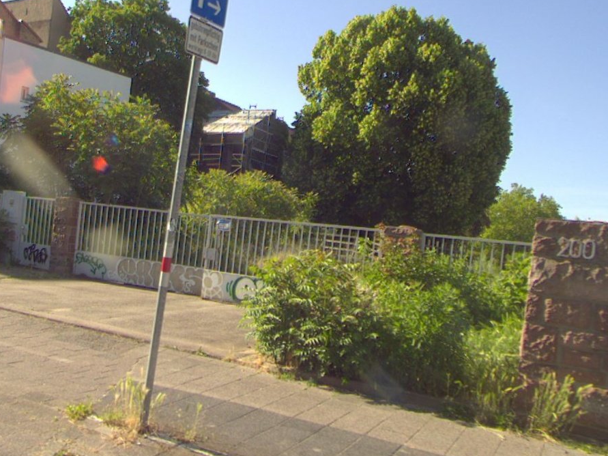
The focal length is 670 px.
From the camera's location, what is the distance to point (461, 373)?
22.3 ft

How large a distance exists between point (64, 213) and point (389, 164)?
38.2 meters

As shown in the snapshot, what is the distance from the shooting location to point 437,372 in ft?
21.9

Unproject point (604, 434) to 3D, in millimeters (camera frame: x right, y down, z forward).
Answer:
(2452, 1661, 6084)

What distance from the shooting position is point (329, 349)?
22.4ft

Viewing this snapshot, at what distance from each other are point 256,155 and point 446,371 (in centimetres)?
6327

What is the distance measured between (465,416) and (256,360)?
2.33 m

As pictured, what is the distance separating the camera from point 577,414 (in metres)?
6.13

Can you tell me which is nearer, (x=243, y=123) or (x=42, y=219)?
(x=42, y=219)

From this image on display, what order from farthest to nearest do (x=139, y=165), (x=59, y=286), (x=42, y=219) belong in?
(x=139, y=165) > (x=42, y=219) > (x=59, y=286)

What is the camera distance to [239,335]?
30.5 ft

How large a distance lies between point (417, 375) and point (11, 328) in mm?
4740

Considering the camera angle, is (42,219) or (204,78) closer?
(204,78)

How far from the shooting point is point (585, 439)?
612cm

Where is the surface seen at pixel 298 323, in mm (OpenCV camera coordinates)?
(-74, 967, 7168)

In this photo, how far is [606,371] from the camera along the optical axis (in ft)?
20.1

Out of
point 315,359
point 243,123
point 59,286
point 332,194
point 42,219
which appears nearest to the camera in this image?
point 315,359

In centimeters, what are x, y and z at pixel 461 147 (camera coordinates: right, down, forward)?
(1016, -510, 4764)

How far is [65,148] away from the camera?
19.4 m

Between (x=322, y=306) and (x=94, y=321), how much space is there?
3.49 m

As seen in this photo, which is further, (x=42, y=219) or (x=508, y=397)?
(x=42, y=219)

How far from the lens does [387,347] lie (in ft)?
22.2

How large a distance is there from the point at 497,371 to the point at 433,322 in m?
0.84
